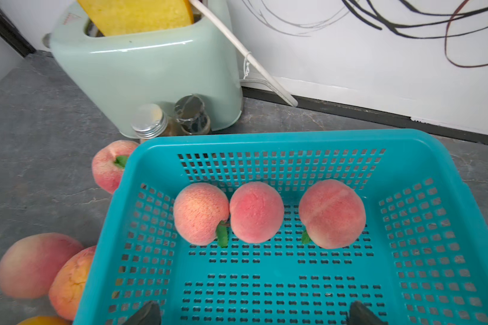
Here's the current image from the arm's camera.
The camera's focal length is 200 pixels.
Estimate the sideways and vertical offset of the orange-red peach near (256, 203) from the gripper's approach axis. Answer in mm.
2 right, then 41 down
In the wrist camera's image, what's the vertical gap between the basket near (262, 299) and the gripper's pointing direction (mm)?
155 down
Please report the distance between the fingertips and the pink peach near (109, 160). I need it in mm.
285
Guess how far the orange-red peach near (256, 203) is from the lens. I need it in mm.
232
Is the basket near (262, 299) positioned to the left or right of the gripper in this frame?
right
